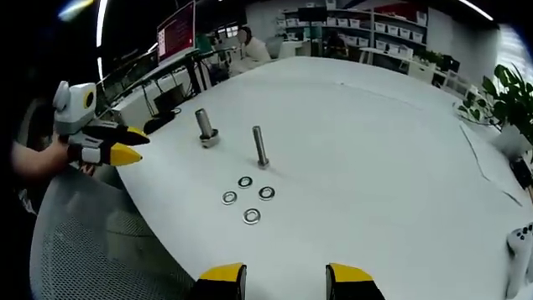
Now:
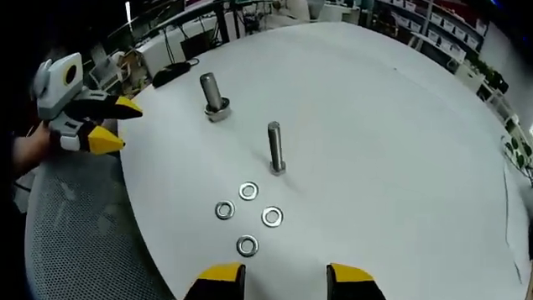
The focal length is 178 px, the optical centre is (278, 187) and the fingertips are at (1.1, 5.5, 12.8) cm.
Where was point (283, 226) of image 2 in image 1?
[276, 198]
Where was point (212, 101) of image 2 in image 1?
[205, 130]
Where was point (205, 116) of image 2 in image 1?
[199, 144]
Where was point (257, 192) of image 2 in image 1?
[251, 182]
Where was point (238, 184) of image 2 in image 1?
[236, 179]
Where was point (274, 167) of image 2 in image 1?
[261, 163]
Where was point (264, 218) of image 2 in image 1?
[260, 195]
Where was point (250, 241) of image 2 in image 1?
[252, 213]
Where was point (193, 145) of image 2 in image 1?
[194, 165]
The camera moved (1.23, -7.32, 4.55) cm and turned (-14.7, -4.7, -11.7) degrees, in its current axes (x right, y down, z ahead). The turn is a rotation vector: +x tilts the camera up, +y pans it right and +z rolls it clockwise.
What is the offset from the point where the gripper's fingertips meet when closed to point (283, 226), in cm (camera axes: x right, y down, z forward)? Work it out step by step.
In image 1: (276, 198)
Lens distortion: small
Without the rotation = (276, 198) rotated by (14.7, 4.7, 11.7) degrees = (293, 153)
Shift in y = 153 − 226 = -73 px
Pixels from centre = 153 − 187 = -34 px
Depth = (focal length × move down − pixels from centre × move ahead) / shift = (178 × (-7.32) − (-34) × 4.55) / (-73) = (-1302.96 − (-154.7)) / (-73) = -1148.26 / (-73) = 15.7 cm
Right of the camera = (x − centre x) × depth / focal length = (283 − 278) × 15.7 / 178 = 0.4 cm
Down from the camera = (y − centre y) × depth / focal length = (226 − 187) × 15.7 / 178 = 3.4 cm
Offset = (right, down, depth) − fingertips = (0.4, 3.4, 15.7) − (1.1, 5.5, 12.8) = (-0.7, -2.1, 2.9) cm
Between the fingers? no
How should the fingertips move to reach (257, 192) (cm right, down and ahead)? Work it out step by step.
In image 1: (251, 182)
Lens distortion: small
Without the rotation = (251, 182) rotated by (14.7, 4.7, 11.7) degrees = (271, 131)
Shift in y = 131 − 192 = -61 px
Pixels from centre = 131 − 187 = -56 px
Depth = (focal length × move down − pixels from centre × move ahead) / shift = (178 × (-7.32) − (-56) × 4.55) / (-61) = (-1302.96 − (-254.8)) / (-61) = -1048.16 / (-61) = 17.2 cm
Right of the camera = (x − centre x) × depth / focal length = (257 − 278) × 17.2 / 178 = -2.0 cm
Down from the camera = (y − centre y) × depth / focal length = (192 − 187) × 17.2 / 178 = 0.5 cm
Offset = (right, down, depth) − fingertips = (-2.0, 0.5, 17.2) − (1.1, 5.5, 12.8) = (-3.1, -5.0, 4.4) cm
Between the fingers? no
